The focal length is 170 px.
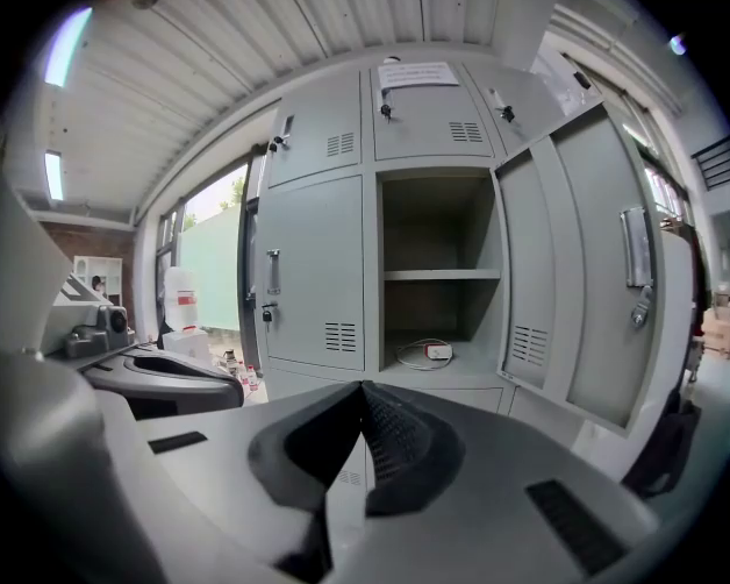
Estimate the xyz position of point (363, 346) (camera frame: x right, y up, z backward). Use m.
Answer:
(-0.004, -0.110, -0.346)

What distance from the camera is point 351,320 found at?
0.351 meters

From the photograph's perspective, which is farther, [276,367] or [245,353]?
[245,353]

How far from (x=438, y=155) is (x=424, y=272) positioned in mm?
254

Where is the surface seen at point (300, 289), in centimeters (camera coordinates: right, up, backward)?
(-14.3, 0.7, -37.7)

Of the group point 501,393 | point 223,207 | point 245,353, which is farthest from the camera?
point 223,207

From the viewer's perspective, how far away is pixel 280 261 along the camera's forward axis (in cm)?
38.9

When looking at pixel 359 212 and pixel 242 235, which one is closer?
pixel 359 212

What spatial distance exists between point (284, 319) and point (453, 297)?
0.621 m

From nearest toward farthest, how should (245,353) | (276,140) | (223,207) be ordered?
(276,140), (245,353), (223,207)

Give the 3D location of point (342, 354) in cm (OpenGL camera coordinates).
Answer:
(-4.8, -13.2, -35.8)

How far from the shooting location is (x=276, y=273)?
0.393 metres

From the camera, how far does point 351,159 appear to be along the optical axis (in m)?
0.341

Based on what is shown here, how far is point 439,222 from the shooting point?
662 mm

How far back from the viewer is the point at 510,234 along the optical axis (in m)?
0.268

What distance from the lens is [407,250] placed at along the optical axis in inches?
27.58

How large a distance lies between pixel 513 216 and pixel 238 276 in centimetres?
173.7

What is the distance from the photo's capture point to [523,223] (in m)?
0.236

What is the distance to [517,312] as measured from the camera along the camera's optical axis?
0.857 ft

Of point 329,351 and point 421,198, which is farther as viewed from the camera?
point 421,198

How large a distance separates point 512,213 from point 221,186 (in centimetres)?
259.8

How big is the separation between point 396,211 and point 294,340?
19.46 inches

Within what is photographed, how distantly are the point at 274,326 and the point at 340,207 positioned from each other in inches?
12.41
